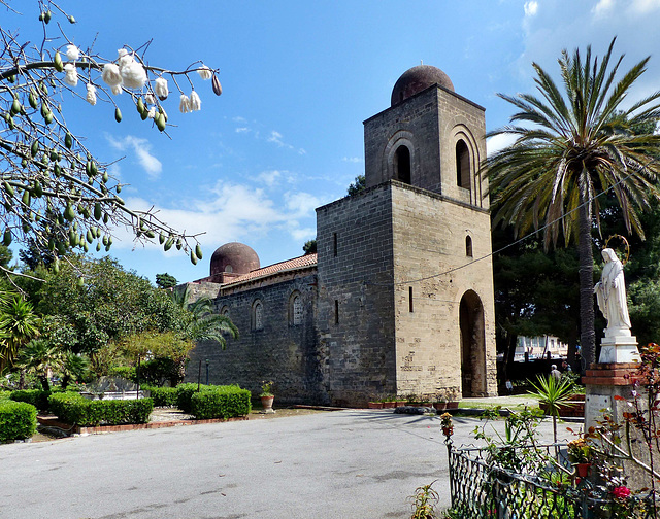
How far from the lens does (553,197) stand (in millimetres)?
14203

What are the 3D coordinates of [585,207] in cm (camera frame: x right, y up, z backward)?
(675, 138, -1430)

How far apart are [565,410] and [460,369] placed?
677 centimetres

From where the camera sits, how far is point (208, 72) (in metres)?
3.87

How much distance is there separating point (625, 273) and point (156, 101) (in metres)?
25.6

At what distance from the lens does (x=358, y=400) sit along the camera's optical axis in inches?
767

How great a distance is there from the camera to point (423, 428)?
12.7 metres

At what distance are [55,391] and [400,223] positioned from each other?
13.7 m

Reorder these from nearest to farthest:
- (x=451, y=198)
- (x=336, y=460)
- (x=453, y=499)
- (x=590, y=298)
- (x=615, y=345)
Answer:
(x=453, y=499), (x=615, y=345), (x=336, y=460), (x=590, y=298), (x=451, y=198)

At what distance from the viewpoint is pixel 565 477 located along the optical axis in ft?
21.0

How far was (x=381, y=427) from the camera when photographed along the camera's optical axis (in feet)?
43.1

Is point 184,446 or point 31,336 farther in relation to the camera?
point 31,336

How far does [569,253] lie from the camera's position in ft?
85.7

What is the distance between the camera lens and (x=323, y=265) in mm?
21969

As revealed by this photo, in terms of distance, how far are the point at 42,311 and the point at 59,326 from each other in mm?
3199

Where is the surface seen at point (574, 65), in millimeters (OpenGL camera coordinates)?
(6616, 5251, -14617)

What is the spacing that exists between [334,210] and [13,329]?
11.8 m

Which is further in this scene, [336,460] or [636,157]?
[636,157]

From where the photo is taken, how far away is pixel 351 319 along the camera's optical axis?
66.3 feet

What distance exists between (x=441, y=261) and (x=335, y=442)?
11067 millimetres

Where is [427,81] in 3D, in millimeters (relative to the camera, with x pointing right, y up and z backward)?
(4280, 7813, -23766)

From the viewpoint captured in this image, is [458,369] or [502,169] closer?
[502,169]

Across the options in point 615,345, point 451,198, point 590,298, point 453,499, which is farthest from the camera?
point 451,198
